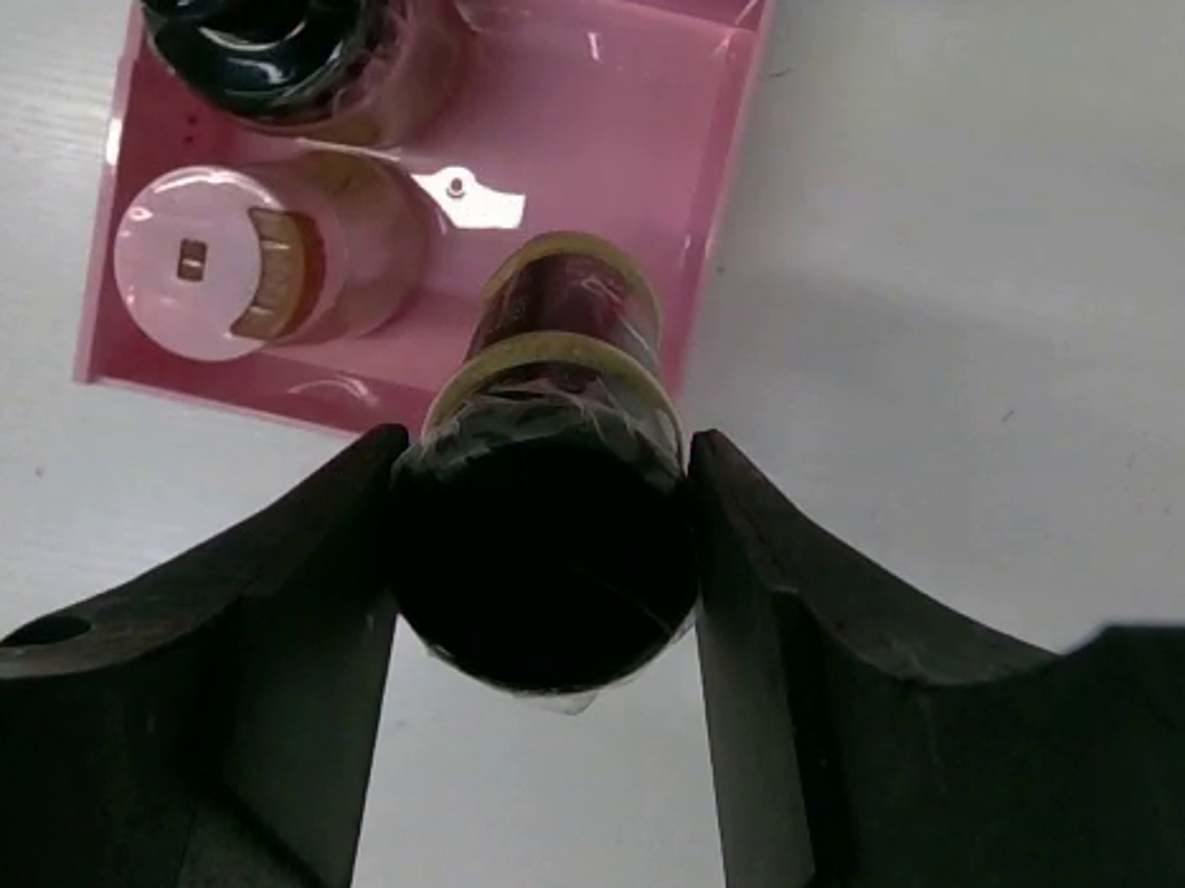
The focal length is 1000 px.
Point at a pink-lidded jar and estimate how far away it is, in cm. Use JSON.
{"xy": [305, 247], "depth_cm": 23.8}
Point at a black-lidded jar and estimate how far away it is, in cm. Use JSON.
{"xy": [290, 11], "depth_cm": 21.8}
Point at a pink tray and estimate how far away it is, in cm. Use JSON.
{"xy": [595, 120], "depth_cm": 33.4}
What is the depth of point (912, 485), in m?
0.35
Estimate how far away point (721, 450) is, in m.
0.13
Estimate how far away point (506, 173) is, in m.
0.34
